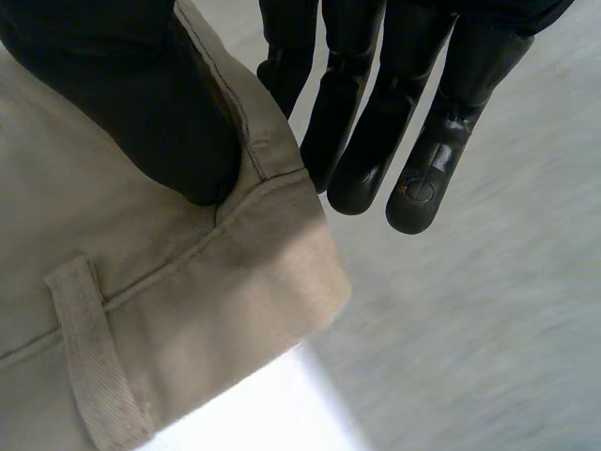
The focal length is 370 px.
- depth excess of pixel <552, 238> over pixel <239, 419> (cm): 8.1
- camera range to pixel <427, 247> (cm): 54.3
- pixel <561, 60> distance from pixel <239, 419> (cm): 59.7
- Distance (pixel <488, 416>, pixel <381, 312>) (cm): 21.3
- pixel <530, 401> to pixel <552, 238> dist (cm): 23.5
- depth at pixel <530, 401> (cm): 52.1
- pixel <488, 416> depth value (cm): 53.8
- lens-to-pixel <561, 60> distance (cm): 47.6
